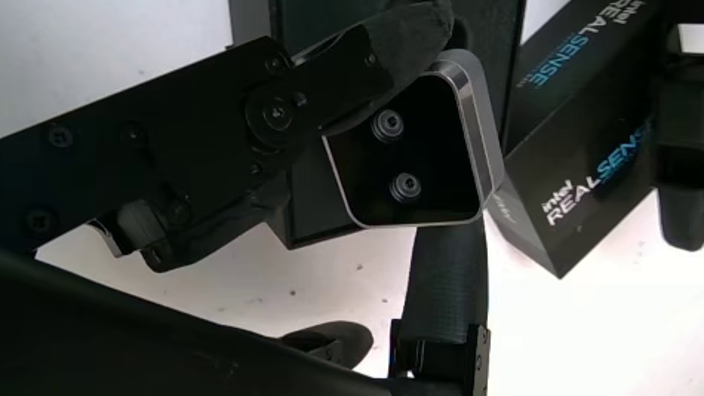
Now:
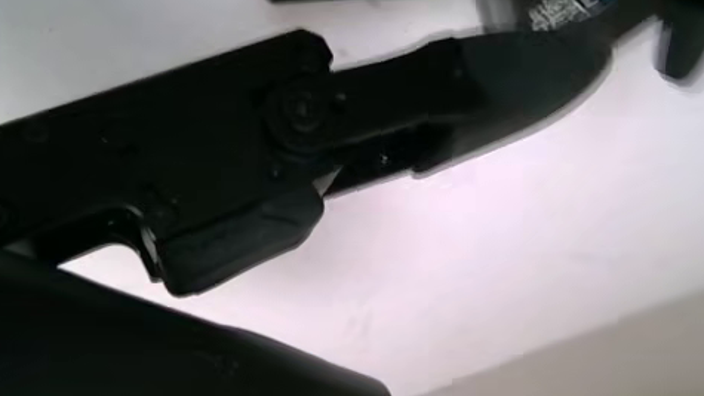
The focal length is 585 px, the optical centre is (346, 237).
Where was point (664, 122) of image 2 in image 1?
[682, 260]
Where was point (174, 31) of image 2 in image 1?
[190, 281]
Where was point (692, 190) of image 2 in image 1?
out of view
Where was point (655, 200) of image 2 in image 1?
[693, 335]
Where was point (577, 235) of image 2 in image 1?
[623, 386]
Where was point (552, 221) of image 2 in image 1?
[595, 379]
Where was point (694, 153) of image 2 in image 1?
out of view
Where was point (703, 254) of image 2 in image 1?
out of view
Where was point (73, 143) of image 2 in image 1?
on the gripper
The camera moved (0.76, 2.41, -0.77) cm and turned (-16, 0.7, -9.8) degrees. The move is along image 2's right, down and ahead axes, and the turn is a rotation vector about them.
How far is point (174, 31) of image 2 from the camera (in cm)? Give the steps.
In image 1: (190, 281)
Lens distortion: small
Without the rotation = (190, 281) rotated by (16, -0.7, 9.8) degrees = (187, 88)
Disparity in y = 88 - 31 = 57 px
Pixels from centre = 88 - 237 = -149 px
Depth = (focal length · move down - pixels from centre · move ahead) / disparity = (585 · 2.41 - (-149) · (-0.77)) / 57 = (1409.85 - 114.73) / 57 = 1295.12 / 57 = 22.7 cm
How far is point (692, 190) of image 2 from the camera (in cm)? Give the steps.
In image 1: out of view, so can't triangulate
Estimated depth ≈ 52.2 cm
